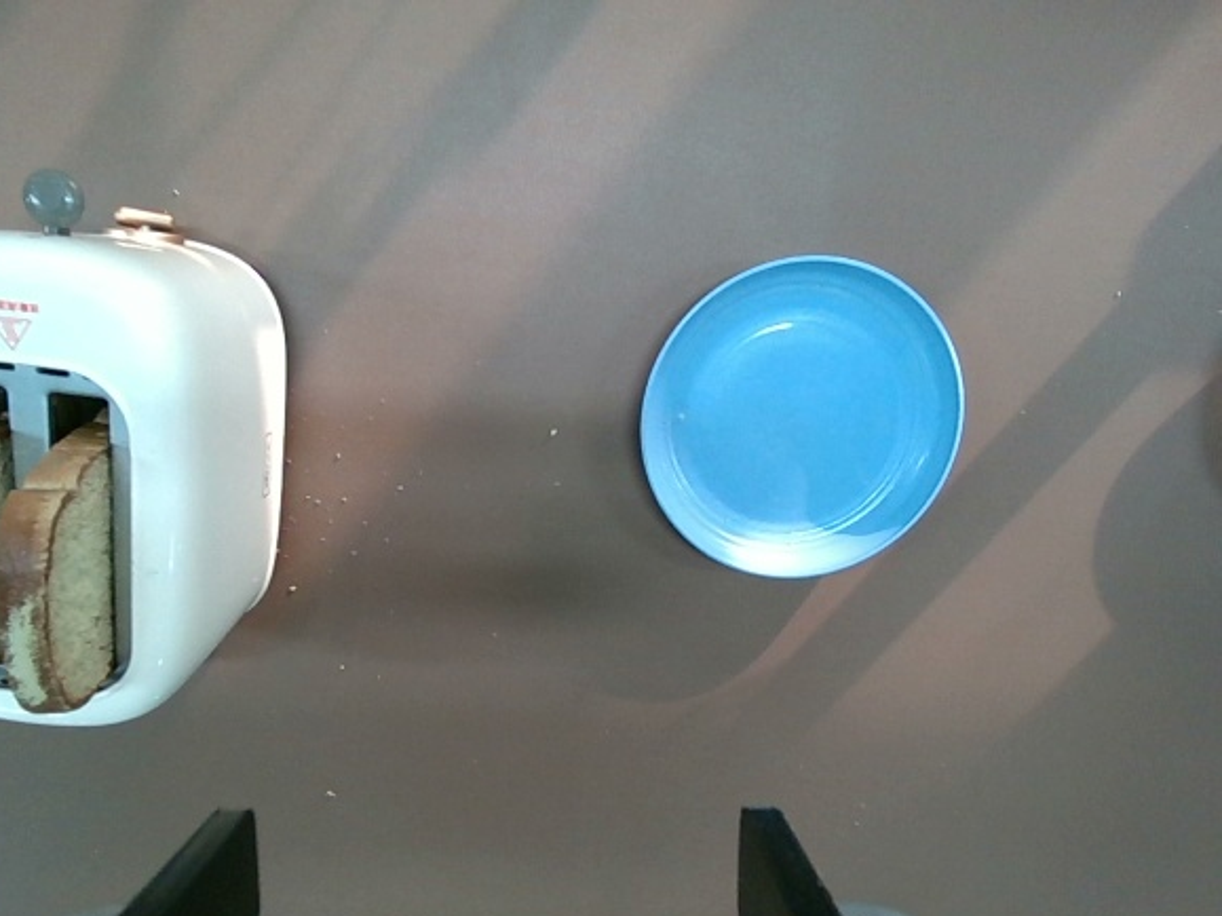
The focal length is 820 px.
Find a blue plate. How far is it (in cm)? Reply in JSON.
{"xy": [803, 412], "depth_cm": 51.6}
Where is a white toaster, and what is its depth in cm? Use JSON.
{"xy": [136, 321], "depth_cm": 33.2}
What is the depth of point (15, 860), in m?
0.586
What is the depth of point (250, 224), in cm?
47.2
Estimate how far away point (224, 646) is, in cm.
54.7
